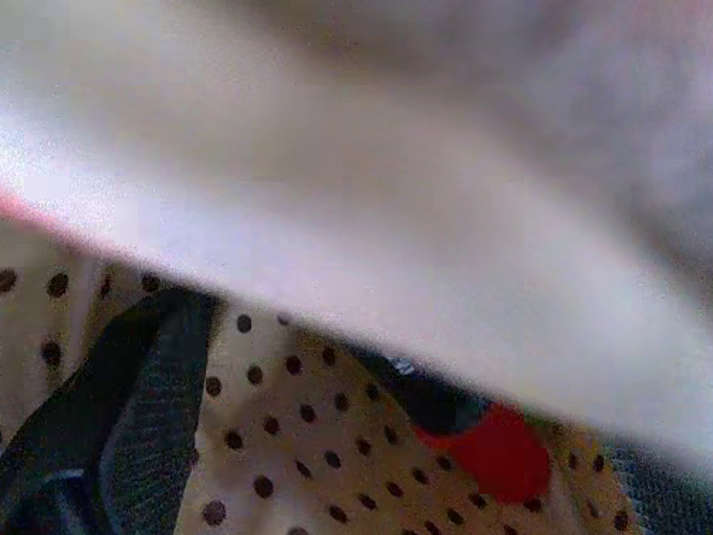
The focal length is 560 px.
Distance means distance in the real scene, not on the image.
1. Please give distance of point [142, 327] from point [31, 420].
0.016 m
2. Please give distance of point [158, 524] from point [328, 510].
0.051 m
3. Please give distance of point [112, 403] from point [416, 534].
0.085 m
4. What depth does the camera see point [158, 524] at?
0.072 m
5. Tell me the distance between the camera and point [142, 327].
0.071 m
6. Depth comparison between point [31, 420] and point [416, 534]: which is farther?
point [416, 534]
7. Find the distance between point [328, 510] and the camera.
0.116 m
